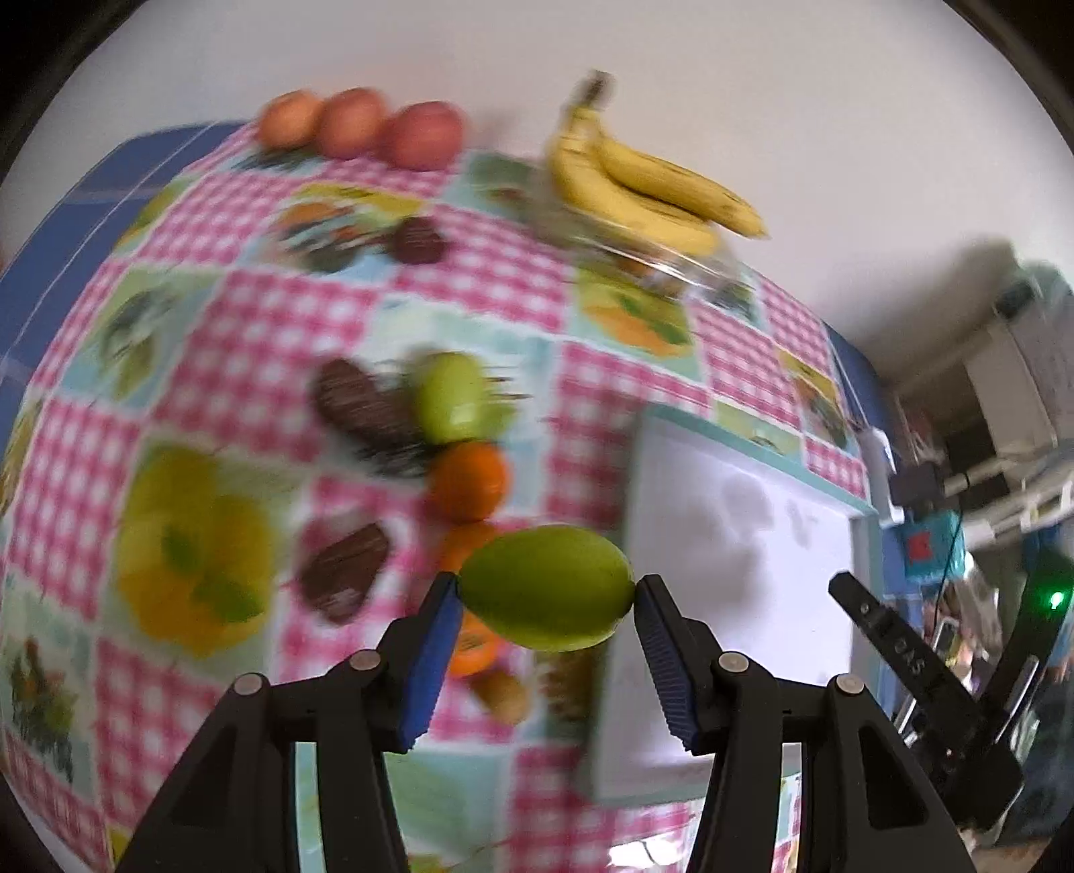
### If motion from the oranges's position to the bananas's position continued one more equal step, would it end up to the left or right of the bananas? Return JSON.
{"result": "right"}

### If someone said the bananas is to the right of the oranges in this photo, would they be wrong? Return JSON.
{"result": "no"}

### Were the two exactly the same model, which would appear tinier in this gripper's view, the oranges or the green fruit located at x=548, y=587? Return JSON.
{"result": "the oranges"}

